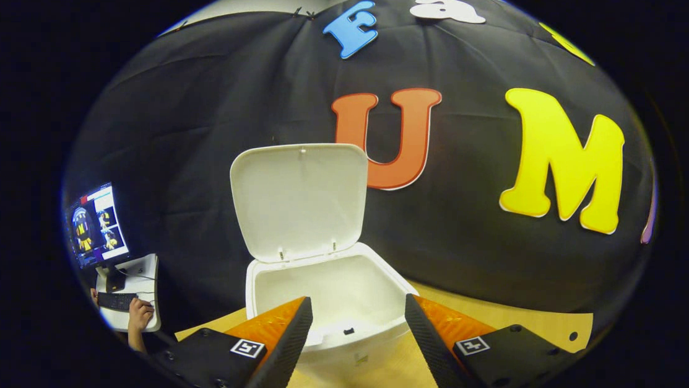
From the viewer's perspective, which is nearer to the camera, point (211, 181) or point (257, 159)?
point (257, 159)

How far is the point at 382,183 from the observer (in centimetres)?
53.3

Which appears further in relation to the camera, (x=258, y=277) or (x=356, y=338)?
(x=258, y=277)

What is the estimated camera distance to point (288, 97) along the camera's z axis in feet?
2.061

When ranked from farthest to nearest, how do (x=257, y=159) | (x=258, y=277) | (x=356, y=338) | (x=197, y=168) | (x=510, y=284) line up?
(x=197, y=168)
(x=510, y=284)
(x=258, y=277)
(x=257, y=159)
(x=356, y=338)

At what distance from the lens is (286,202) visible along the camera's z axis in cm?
27.6

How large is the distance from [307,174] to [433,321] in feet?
0.801

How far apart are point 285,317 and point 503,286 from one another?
1.786 feet

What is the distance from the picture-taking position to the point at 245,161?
0.230m

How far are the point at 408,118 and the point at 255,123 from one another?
50.0 centimetres

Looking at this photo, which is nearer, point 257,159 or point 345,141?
point 257,159

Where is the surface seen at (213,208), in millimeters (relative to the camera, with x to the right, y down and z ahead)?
(-482, 46, 608)

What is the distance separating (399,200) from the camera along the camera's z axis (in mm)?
504

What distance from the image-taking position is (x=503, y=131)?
0.984ft

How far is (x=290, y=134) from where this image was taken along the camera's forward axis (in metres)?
0.666

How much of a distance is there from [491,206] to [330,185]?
0.346m

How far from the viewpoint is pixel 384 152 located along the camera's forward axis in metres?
0.518

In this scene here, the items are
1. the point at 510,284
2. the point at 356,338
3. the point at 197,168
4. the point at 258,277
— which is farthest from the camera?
the point at 197,168

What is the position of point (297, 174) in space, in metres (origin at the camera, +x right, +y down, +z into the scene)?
(-0.065, -0.031, 0.268)

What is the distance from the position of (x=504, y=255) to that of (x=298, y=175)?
0.480 metres

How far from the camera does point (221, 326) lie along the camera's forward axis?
0.360 metres

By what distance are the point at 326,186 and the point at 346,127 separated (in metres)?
0.369

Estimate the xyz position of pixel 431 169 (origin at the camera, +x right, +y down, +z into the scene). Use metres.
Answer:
(0.204, -0.070, 0.437)
